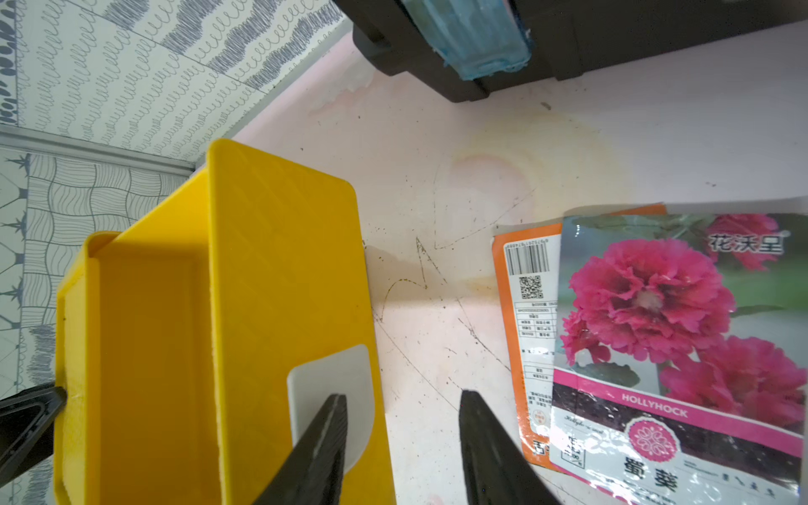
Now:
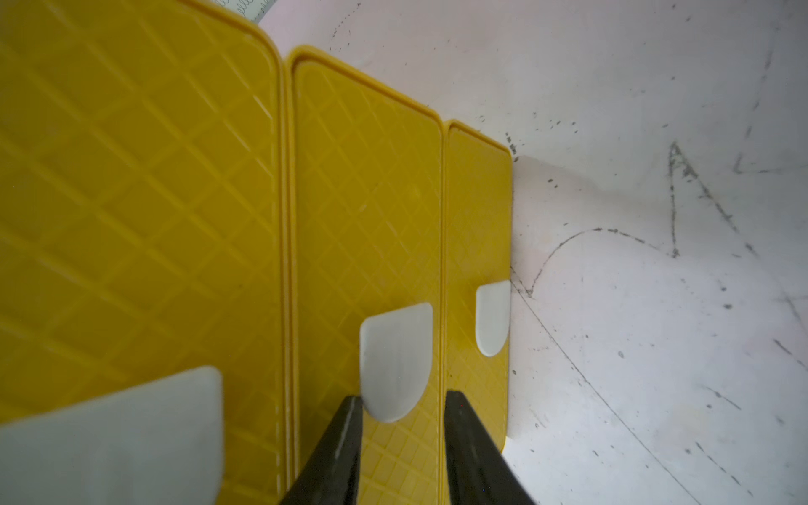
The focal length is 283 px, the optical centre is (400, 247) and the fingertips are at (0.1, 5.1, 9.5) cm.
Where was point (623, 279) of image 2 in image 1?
[412, 303]
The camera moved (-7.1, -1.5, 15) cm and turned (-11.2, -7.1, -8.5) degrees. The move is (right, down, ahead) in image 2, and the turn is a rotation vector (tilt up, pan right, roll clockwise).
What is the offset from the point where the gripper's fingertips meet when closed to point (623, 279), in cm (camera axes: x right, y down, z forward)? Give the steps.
In image 1: (412, 303)
Lens distortion: small
Corrected for the turn = (412, 303) rotated by (11.2, 7.1, 8.5) degrees = (443, 251)
Disparity in x = 443 - 623 = -180 px
Pixels from centre = 443 - 400 = 43 px
Depth = (focal length · move right - pixels from centre · move ahead) / disparity = (283 · (-7.1) - 43 · 15) / (-180) = (-2009.3 - 645) / (-180) = -2654.3 / (-180) = 14.7 cm
Right of the camera = (x - centre x) · depth / focal length = (623 - 400) · 14.7 / 283 = 11.6 cm
Down from the camera = (y - centre y) · depth / focal length = (279 - 247) · 14.7 / 283 = 1.7 cm
Offset = (right, down, depth) - fingertips = (11.6, 1.7, 14.7) - (0.1, 5.1, 9.5) = (11.5, -3.4, 5.2) cm
Between the fingers? no
